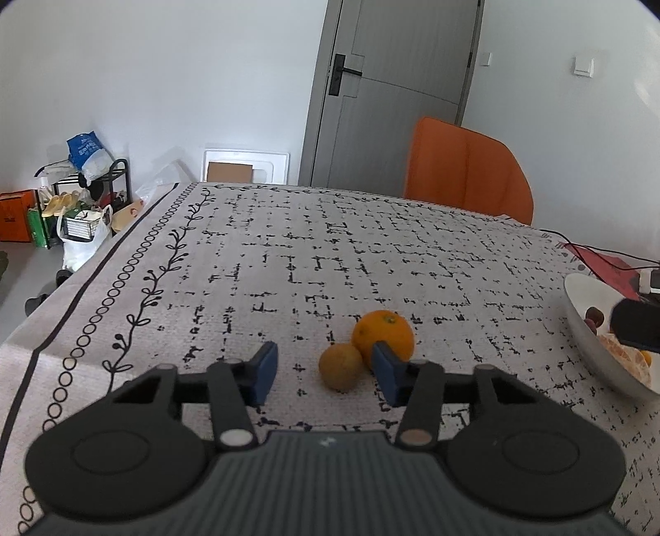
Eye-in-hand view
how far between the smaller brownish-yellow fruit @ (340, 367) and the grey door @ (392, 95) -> 166 cm.
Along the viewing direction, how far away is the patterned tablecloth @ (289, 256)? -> 27 cm.
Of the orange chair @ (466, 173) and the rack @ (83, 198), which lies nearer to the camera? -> The orange chair.
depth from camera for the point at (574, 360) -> 21 cm.
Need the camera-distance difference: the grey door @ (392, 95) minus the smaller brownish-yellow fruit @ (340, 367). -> 126 cm.
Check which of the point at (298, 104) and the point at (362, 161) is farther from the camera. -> The point at (362, 161).
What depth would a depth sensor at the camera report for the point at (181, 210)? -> 33 cm.
